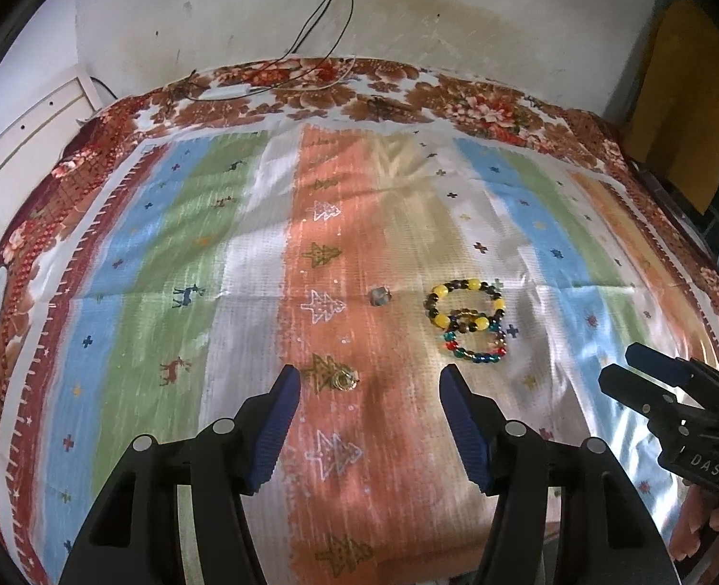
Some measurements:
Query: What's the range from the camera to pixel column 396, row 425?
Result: 8.4 in.
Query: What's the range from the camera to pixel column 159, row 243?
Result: 12.0 in.
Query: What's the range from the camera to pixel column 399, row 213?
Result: 14.6 in.
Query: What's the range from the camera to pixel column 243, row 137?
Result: 18.7 in.
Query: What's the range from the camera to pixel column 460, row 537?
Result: 6.1 in.
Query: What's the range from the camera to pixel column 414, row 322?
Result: 10.8 in.
